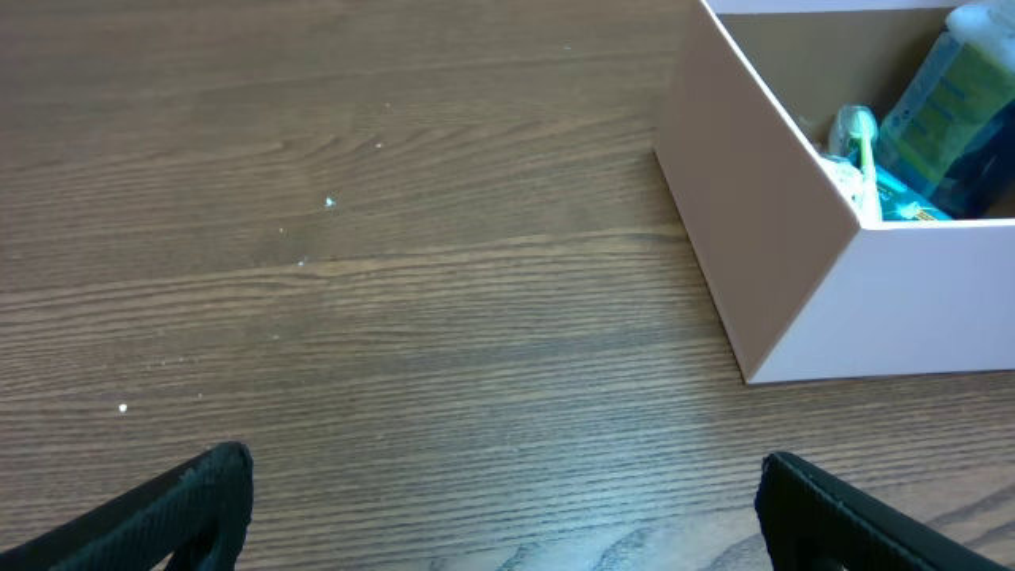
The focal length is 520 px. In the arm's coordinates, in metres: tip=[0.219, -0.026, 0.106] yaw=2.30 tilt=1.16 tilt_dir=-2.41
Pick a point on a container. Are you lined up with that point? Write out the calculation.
Container: pixel (793, 238)
Going straight down, the gripper lands: below the picture
Gap right in the picture ≈ 0.111 m
Gap up in the picture ≈ 0.109 m
Picture right, in the arm's axes = (cos(yaw), sin(yaw)) = (cos(2.30), sin(2.30)) = (-0.666, 0.746)
Picture up, in the arm's axes = (-sin(yaw), cos(yaw)) = (-0.746, -0.666)
Move = gap right × picture right + gap up × picture up = 0.111 × (-0.666, 0.746) + 0.109 × (-0.746, -0.666) = (-0.155, 0.010) m
Target = tip + move = (0.219, -0.026) + (-0.155, 0.010) = (0.064, -0.016) m
Distance to move = √((-0.155)² + 0.010²) = 0.155 m
Lined up (within 0.02 m)? 0.155 ≥ 0.02, so no
